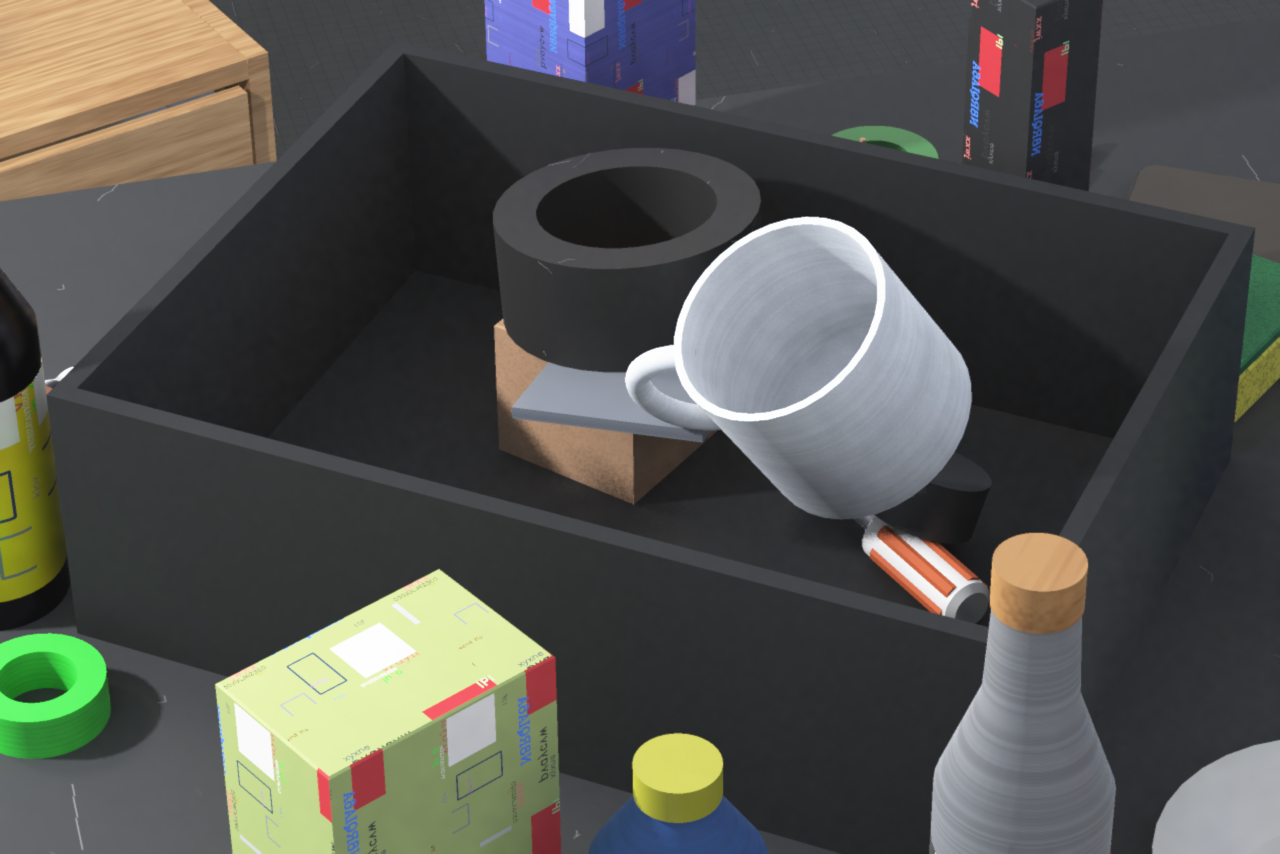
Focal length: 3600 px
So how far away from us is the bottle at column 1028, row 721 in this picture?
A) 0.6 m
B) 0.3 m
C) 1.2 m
C
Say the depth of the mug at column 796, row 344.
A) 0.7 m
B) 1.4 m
B
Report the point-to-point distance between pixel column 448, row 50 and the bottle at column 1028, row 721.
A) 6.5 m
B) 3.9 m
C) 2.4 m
C
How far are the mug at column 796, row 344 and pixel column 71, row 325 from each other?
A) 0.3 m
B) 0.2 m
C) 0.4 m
C
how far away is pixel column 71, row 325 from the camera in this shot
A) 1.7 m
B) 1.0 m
A
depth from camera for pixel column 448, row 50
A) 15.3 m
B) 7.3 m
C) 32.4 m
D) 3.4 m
D
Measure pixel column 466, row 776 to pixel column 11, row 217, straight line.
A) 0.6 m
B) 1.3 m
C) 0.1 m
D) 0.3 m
A
